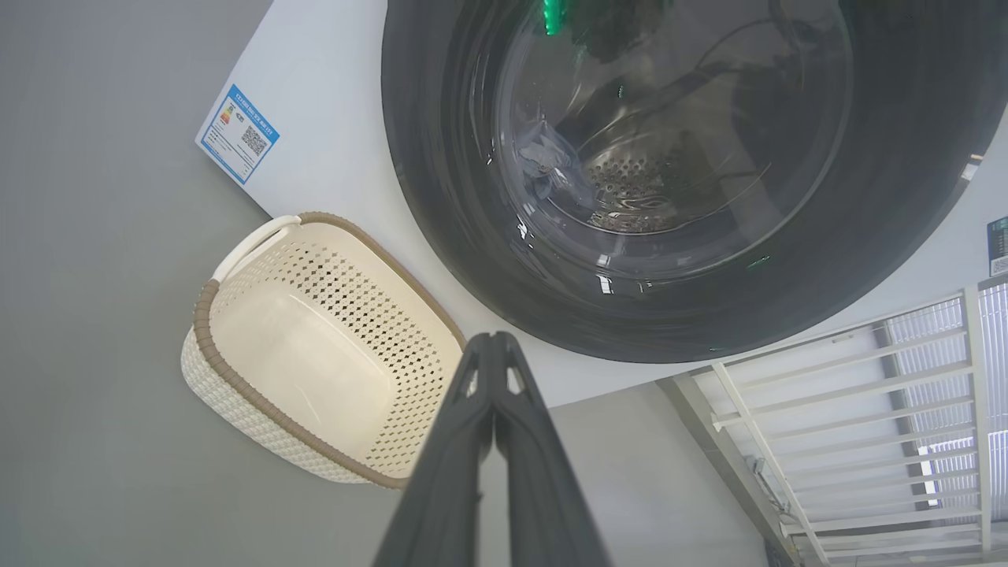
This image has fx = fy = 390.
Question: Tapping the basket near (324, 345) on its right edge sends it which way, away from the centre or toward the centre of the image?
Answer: Away from the centre

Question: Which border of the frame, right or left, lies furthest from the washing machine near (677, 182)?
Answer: Left

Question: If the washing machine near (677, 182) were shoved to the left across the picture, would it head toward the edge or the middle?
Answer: The middle

